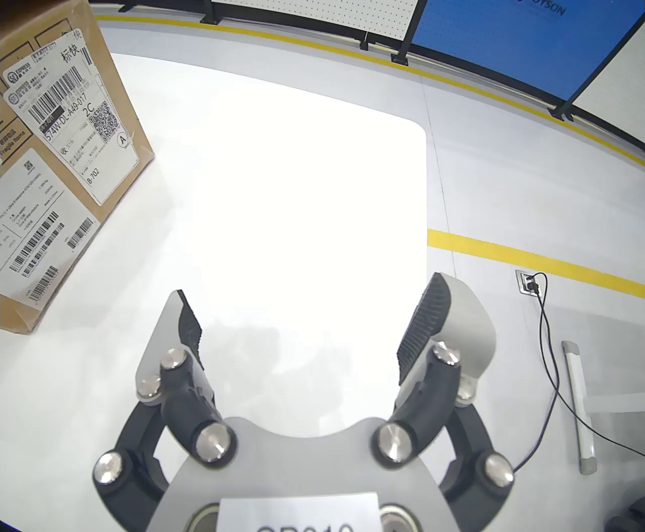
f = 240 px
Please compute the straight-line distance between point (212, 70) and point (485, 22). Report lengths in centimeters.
235.9

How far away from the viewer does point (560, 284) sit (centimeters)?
112.4

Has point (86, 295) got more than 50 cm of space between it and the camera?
no

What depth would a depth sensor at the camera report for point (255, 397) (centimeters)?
20.6

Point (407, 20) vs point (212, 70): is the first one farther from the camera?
yes

